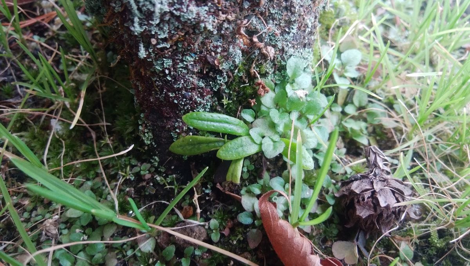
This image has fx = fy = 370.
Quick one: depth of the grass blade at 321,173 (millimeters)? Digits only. 126
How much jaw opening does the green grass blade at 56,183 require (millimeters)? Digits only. 5
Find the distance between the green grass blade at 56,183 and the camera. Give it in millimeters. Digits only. 134
